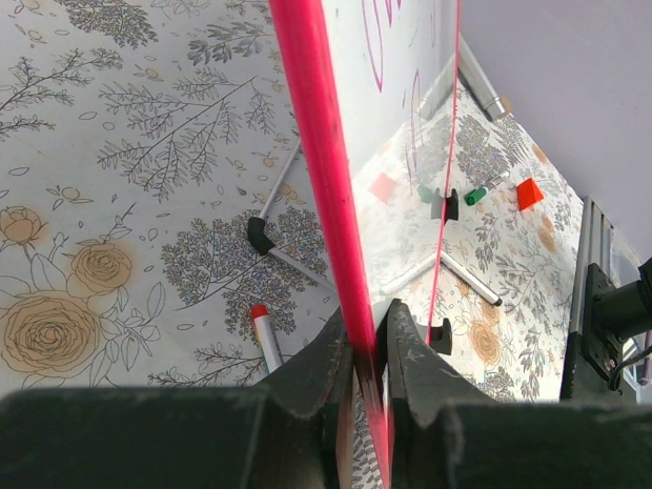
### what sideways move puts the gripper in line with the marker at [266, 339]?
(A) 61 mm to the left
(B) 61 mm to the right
A

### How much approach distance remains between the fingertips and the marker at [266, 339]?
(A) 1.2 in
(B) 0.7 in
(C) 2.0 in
C

